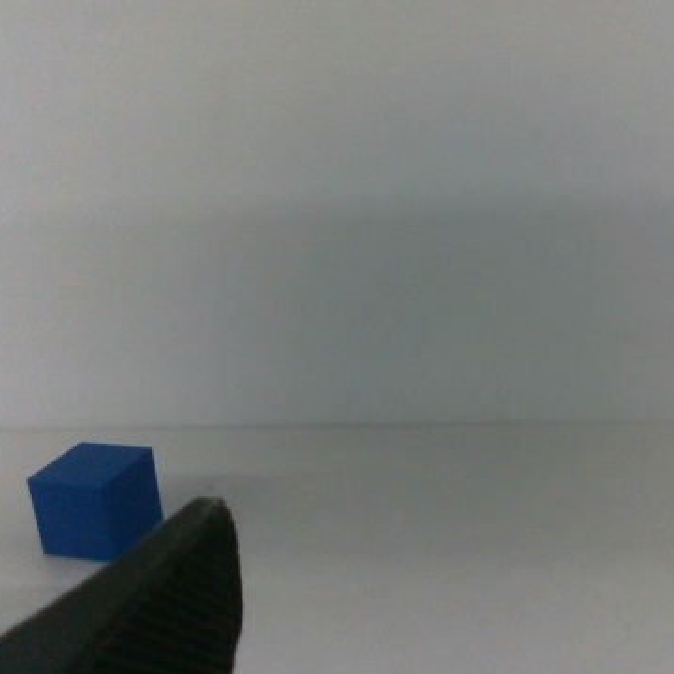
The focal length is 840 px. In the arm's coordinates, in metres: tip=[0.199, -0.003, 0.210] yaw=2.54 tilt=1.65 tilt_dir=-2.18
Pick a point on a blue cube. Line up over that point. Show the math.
Blue cube: at (98, 500)
Spot straight below the gripper: below the picture
Error right in the picture ≈ -0.214 m
Error up in the picture ≈ 0.331 m
Picture right, in the arm's axes = (cos(yaw), sin(yaw)) = (cos(2.54), sin(2.54)) = (-0.824, 0.566)
Picture up, in the arm's axes = (-sin(yaw), cos(yaw)) = (-0.566, -0.824)
Move = error right × picture right + error up × picture up = -0.214 × (-0.824, 0.566) + 0.331 × (-0.566, -0.824) = (-0.011, -0.394) m
New position = tip + move = (0.199, -0.003) + (-0.011, -0.394) = (0.188, -0.397) m
Distance to move = √((-0.011)² + (-0.394)²) = 0.394 m
Lined up to begin with (within 0.02 m)? 0.394 ≥ 0.02, so no
